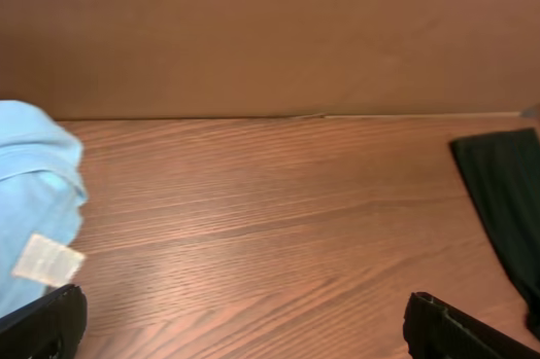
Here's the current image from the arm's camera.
Measure the width of the small white tag near <47, 265> from the image. Give it in mm. Return JSON.
Answer:
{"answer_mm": 27}
closer one? the small white tag near <47, 265> / the black cloth near <527, 215>
Return JSON.
Answer:
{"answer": "small white tag"}
